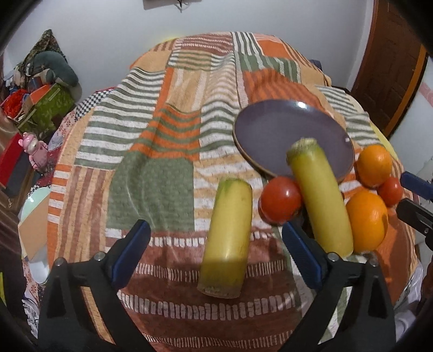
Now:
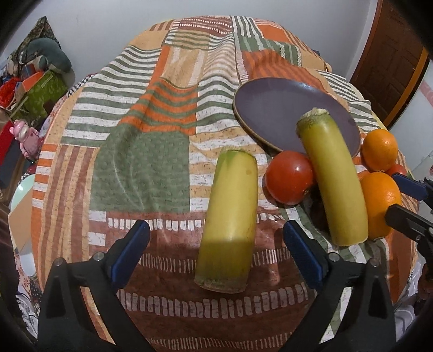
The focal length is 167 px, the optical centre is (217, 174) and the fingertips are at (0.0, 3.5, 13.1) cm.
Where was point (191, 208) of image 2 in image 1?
[195, 227]
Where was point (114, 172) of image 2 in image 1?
[127, 196]
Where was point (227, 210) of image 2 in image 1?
[225, 231]
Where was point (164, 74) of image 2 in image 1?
[169, 100]
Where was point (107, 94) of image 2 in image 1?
[116, 118]
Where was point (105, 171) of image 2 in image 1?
[120, 195]
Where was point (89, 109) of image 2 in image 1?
[100, 133]
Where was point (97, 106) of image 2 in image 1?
[108, 130]
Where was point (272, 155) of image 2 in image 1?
[267, 179]
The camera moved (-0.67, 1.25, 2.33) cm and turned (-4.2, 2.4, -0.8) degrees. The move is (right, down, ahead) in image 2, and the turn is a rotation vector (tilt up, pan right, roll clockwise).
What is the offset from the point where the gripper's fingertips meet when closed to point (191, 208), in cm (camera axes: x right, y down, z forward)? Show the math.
In image 1: (195, 227)
Lens distortion: small
Without the rotation = (195, 227) rotated by (4.2, -2.4, 0.8) degrees = (188, 214)
Parallax in y = 214 - 208 = 6 px, too small to triangulate
Estimated depth ≈ 13.6 cm
Right of the camera = (x - centre x) * depth / focal length = (191 - 217) * 13.6 / 167 = -2.1 cm
Down from the camera = (y - centre y) * depth / focal length = (208 - 174) * 13.6 / 167 = 2.8 cm
From the fingertips = (right, down, depth) - fingertips = (-2.1, 2.8, 13.6) - (0.0, 3.5, 13.1) = (-2.1, -0.7, 0.5) cm
Is that point where the fingertips would close? maybe
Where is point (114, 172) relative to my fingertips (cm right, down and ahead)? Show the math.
In image 1: (127, 196)
Lens distortion: too large to triangulate
Estimated depth ≈ 14.0 cm
Right of the camera ≈ -10.0 cm
Down from the camera ≈ -0.2 cm
From the fingertips = (right, down, depth) - fingertips = (-10.0, -0.2, 14.0) - (0.0, 3.5, 13.1) = (-10.0, -3.7, 0.9) cm
Is that point where the fingertips would close? no
